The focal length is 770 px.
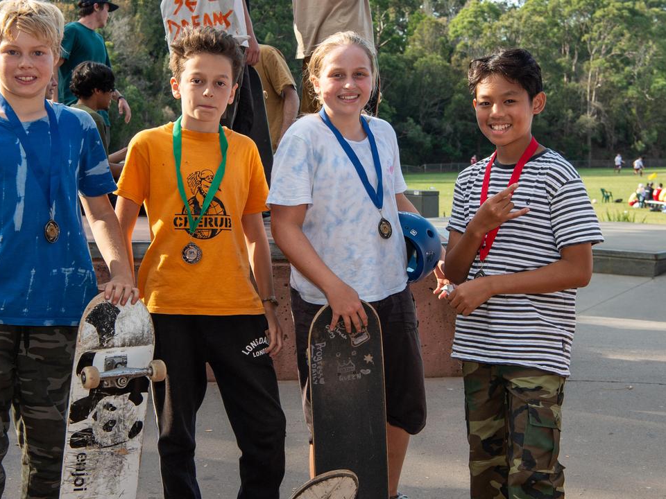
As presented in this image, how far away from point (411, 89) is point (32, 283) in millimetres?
72250

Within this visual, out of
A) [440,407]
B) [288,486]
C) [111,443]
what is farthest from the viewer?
[440,407]

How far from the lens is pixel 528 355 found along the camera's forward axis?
267 cm

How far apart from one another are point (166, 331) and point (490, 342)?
1.16m

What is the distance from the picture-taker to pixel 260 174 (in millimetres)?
2975

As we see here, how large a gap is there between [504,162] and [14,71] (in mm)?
1731

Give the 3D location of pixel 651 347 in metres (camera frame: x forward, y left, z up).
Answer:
(6.19, -2.49, -0.77)

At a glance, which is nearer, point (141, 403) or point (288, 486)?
point (141, 403)

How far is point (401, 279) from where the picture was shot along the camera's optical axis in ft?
9.45

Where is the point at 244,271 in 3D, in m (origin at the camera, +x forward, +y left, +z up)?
(2.82, 0.33, -0.08)

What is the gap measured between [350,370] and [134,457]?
81 cm

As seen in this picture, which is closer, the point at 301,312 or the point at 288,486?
the point at 301,312

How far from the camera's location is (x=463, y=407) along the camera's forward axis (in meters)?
4.53

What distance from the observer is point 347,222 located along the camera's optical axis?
2763 millimetres

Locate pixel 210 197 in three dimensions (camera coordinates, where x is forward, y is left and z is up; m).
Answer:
(2.77, 0.44, 0.19)

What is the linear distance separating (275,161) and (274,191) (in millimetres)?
134

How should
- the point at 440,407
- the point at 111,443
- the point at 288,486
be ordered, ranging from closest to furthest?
the point at 111,443 → the point at 288,486 → the point at 440,407

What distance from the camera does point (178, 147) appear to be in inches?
111

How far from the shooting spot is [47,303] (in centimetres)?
243

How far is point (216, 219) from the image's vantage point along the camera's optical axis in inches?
110

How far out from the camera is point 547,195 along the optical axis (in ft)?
8.89

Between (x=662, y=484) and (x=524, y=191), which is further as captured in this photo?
(x=662, y=484)

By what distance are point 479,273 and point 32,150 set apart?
160 cm
